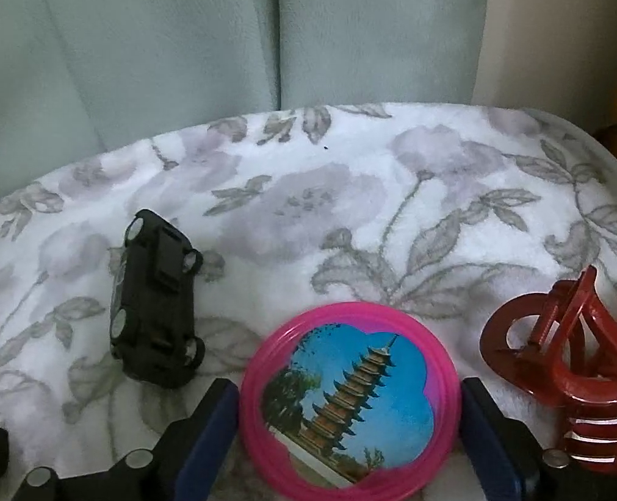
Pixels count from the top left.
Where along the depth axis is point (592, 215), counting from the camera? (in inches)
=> 6
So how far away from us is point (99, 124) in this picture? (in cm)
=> 19
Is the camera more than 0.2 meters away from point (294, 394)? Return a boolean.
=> False
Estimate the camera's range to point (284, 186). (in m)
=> 0.18
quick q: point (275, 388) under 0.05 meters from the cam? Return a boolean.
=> False
